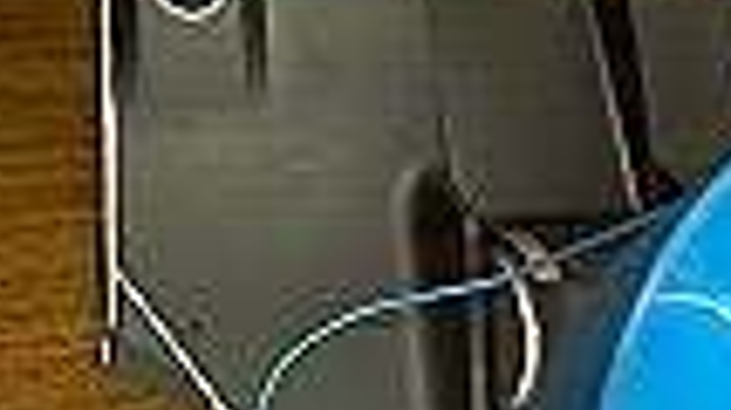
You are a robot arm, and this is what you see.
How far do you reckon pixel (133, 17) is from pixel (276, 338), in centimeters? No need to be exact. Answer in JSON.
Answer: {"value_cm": 23}
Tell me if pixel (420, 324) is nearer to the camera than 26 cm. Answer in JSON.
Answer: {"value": false}
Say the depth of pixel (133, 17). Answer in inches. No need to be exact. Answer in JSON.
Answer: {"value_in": 17}
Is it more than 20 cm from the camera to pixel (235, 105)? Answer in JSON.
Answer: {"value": true}
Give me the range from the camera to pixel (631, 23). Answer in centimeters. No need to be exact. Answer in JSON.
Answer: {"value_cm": 53}
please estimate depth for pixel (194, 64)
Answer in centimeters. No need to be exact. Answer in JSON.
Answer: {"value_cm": 43}
